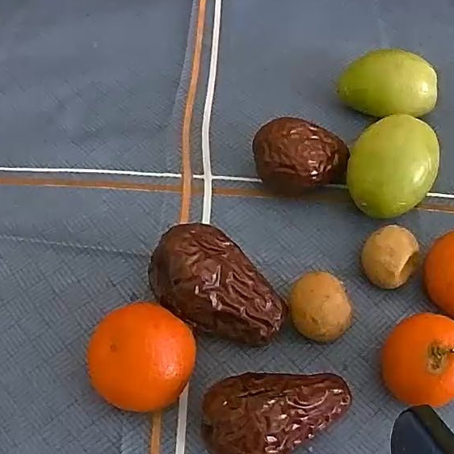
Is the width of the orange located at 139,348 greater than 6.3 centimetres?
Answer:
no
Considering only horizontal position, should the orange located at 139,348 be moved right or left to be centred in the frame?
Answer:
right
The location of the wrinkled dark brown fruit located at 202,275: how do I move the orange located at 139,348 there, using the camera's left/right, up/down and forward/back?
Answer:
right: 2.2 centimetres, up: 2.4 centimetres and forward: 1.1 centimetres
